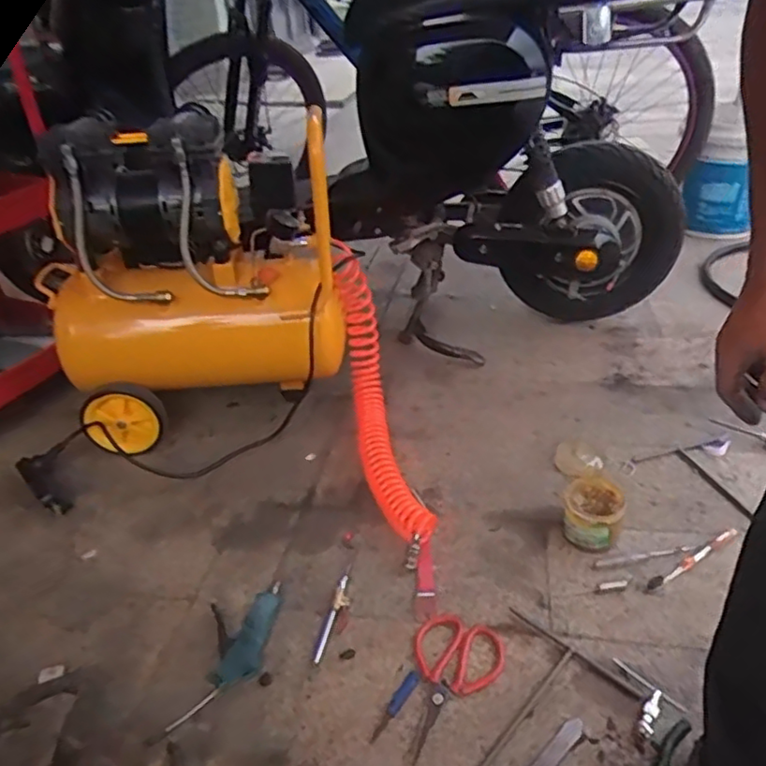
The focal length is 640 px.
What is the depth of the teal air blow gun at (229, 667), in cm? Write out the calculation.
Edges: (279, 582), (147, 745)
True size across the view ≈ 26.7 cm
Size in the image = √((279 − 147)² + (745 − 582)²) = 210 px
Distance = focal length × true size ÷ size in the image = 640 × 26.7 ÷ 210 = 81.4 cm
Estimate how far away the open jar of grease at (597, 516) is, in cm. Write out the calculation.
Edges: (593, 471), (593, 552)
True size across the view ≈ 12.3 cm
Size in the image = 552 − 471 = 81 px
Distance = focal length × true size ÷ size in the image = 640 × 12.3 ÷ 81 = 97.2 cm
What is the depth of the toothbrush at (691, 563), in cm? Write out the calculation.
Edges: (647, 590), (736, 530)
True size across the view ≈ 15.5 cm
Size in the image = √((736 − 647)² + (590 − 530)²) = 107 px
Distance = focal length × true size ÷ size in the image = 640 × 15.5 ÷ 107 = 92.7 cm
